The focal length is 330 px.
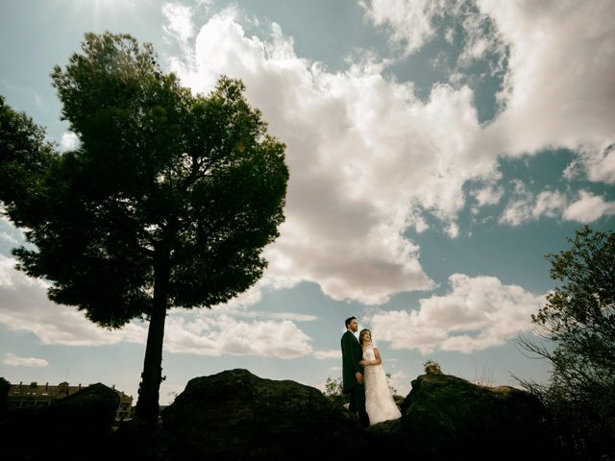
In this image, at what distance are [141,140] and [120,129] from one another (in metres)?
0.72

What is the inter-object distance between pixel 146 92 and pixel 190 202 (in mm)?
4763

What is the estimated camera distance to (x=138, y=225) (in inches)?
511

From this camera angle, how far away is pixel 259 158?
14.3 meters

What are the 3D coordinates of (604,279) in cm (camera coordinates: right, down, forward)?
(1261, 206, 1420)

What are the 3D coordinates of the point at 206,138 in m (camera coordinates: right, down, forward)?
(-4.21, -3.81, 13.89)

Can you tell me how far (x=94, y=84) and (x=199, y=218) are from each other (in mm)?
6464

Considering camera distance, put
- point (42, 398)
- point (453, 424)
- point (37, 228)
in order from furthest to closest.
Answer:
point (42, 398)
point (37, 228)
point (453, 424)

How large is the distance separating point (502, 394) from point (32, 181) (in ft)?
50.9

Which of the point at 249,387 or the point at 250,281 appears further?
the point at 250,281

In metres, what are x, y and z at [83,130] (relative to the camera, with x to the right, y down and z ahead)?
(-7.88, -3.53, 11.76)

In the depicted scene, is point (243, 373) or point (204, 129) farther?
point (204, 129)

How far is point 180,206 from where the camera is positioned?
12.4m

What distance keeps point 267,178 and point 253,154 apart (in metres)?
1.18

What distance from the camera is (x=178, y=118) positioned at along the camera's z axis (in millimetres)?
13625

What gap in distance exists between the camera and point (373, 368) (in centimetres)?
909

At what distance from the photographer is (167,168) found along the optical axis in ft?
44.4

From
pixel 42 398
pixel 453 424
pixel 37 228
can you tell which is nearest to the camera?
pixel 453 424

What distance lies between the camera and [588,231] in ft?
49.2

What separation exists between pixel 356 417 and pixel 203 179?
422 inches

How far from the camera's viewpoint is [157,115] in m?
11.8

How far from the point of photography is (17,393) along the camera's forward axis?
20734 mm

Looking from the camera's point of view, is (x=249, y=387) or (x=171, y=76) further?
(x=171, y=76)
